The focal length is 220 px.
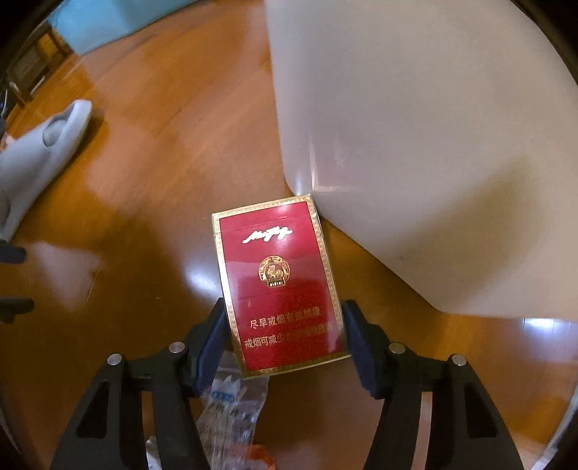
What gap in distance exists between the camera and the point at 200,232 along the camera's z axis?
0.135 meters

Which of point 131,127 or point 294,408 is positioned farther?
point 131,127

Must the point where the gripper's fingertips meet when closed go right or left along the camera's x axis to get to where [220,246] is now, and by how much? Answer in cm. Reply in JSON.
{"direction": "left", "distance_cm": 3.7}

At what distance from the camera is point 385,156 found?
0.059 meters

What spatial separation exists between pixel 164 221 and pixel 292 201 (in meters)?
0.090

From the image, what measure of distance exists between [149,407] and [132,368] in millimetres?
96

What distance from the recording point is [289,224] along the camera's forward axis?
0.119m

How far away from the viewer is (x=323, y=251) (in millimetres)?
117

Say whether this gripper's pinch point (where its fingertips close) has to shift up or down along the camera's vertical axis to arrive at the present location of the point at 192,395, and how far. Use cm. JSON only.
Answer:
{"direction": "down", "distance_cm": 1.8}

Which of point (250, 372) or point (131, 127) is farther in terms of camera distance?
point (131, 127)

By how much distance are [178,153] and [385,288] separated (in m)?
0.179

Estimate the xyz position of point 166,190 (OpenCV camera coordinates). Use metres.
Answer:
(-0.088, -0.042, 0.142)

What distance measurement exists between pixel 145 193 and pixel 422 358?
0.200 m

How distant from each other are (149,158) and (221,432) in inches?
8.31

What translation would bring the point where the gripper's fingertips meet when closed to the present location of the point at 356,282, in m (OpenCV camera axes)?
(0.042, -0.015, 0.000)

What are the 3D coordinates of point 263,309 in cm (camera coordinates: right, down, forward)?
(-1.2, 3.1, 11.0)

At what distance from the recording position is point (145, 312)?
0.408 feet

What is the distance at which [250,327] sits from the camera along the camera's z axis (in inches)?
4.23

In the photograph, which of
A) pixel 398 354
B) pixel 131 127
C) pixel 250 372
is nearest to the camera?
pixel 398 354

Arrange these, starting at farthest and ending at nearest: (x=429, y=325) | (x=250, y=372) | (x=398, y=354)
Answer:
(x=429, y=325)
(x=250, y=372)
(x=398, y=354)

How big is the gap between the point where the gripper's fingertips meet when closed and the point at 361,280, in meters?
0.048

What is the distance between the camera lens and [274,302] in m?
0.111

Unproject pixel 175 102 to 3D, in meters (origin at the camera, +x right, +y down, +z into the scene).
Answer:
(-0.111, -0.145, 0.165)

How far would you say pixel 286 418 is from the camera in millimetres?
110

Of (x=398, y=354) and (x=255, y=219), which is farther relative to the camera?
(x=255, y=219)

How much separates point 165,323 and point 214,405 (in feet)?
0.199

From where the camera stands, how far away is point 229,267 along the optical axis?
0.114 meters
